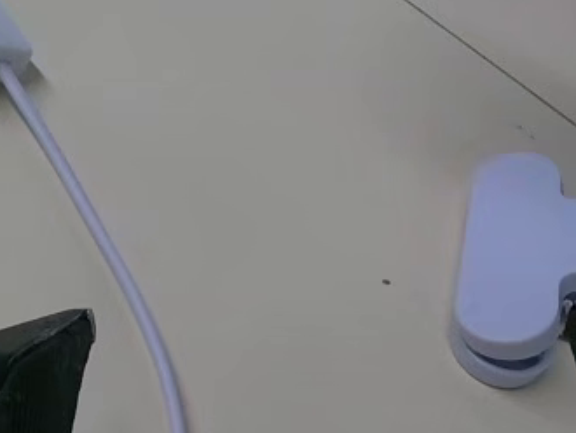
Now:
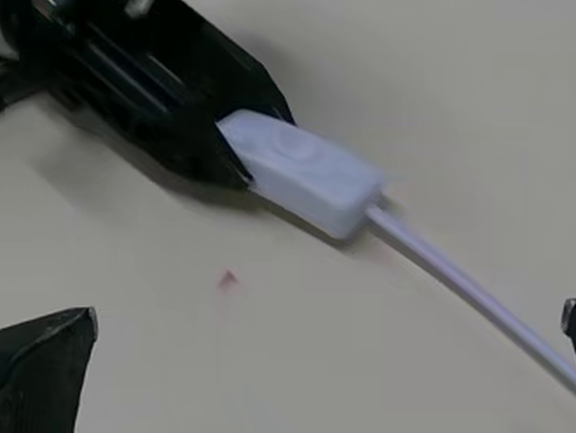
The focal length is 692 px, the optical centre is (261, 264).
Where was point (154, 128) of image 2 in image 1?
moved
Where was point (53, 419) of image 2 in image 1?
on the gripper
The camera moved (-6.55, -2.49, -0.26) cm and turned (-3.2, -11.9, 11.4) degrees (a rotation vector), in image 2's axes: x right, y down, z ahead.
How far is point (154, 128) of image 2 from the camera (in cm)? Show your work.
Same point in image 1: it moved, so can't triangulate
Depth by eye ≈ 22.7 cm
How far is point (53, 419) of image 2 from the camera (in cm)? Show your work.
Same point in image 1: it moves with the camera, so can't triangulate
Depth by eye ≈ 8.5 cm
